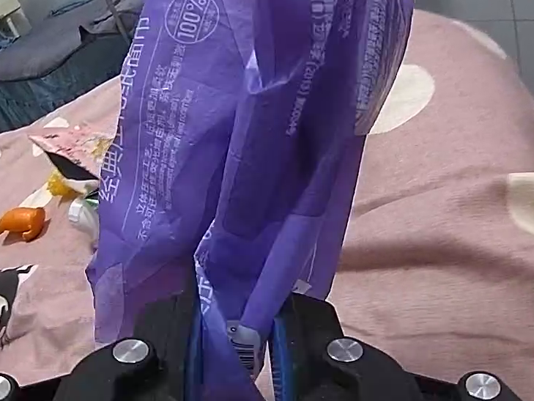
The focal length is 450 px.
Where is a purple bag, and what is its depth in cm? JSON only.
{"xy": [273, 29], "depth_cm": 8.7}
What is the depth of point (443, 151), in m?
0.239
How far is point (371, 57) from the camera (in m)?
0.093
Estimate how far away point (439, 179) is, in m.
0.218
